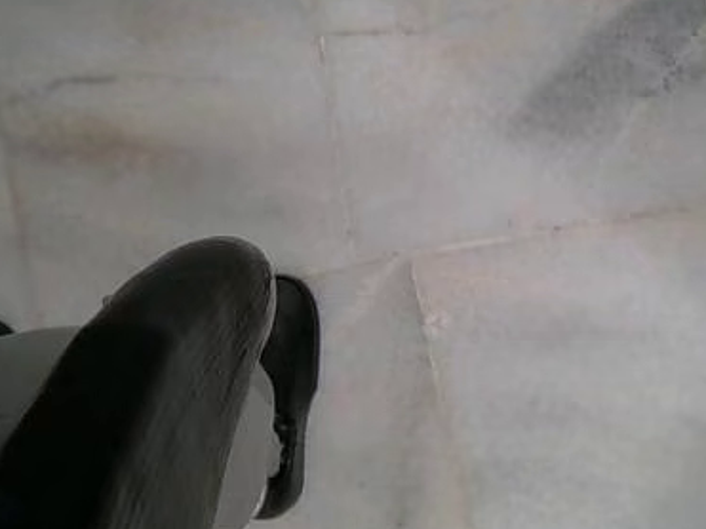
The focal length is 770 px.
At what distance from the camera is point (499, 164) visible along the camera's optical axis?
637 millimetres

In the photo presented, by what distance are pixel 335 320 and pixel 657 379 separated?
0.903 feet

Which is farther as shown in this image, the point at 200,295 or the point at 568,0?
the point at 568,0

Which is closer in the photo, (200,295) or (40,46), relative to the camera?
(200,295)

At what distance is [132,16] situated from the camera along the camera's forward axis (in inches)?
25.48

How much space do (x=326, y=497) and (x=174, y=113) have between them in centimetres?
34.8

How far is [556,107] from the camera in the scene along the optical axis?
0.633m

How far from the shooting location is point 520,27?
0.632m

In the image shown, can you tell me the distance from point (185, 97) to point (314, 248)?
167 mm

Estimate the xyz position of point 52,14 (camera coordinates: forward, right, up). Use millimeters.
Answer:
(651, -253, 211)

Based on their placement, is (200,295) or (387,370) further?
(387,370)

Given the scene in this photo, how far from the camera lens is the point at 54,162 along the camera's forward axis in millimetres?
655

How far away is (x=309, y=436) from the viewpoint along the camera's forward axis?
2.149 ft

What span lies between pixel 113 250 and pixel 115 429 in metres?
0.619

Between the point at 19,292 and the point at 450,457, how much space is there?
38.9 cm

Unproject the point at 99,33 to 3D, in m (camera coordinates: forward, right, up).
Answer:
(0.649, -0.212, 0.195)

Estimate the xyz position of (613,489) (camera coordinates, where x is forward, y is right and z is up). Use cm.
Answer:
(64.5, 22.1, -19.1)

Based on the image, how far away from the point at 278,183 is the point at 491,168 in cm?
17.9

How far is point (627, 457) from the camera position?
0.643 metres

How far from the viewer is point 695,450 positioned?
0.639 metres

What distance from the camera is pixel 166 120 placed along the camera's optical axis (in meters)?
0.649
